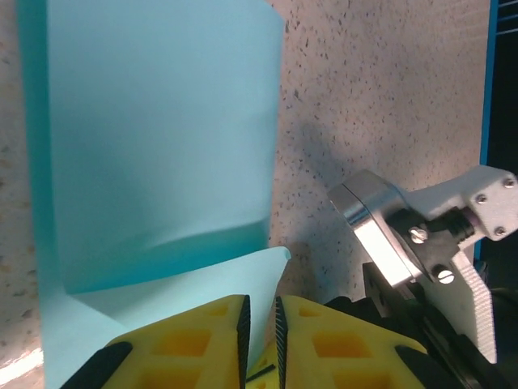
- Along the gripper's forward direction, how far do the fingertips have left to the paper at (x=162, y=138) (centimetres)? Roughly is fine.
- 4cm
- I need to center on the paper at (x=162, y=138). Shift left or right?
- left
